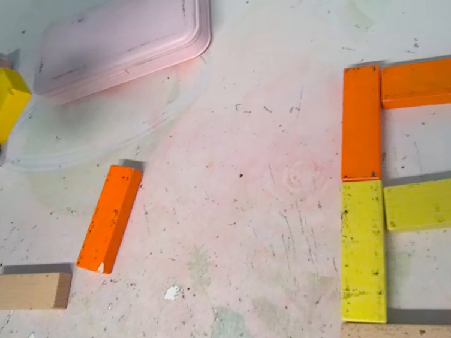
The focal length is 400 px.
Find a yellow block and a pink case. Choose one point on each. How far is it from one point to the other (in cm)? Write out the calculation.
Yellow block: at (364, 237), depth ≈ 27.9 cm
Pink case: at (148, 29), depth ≈ 39.9 cm
Offset in the image plane ≈ 25.1 cm
Depth offset = 39.9 − 27.9 = 12.0 cm
Straight-line distance = √(offset in the image plane² + depth offset²) = √(25.1² + 12.0²) = 27.8 cm
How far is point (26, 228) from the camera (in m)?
0.41
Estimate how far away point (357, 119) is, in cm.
31.0
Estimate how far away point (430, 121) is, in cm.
30.5
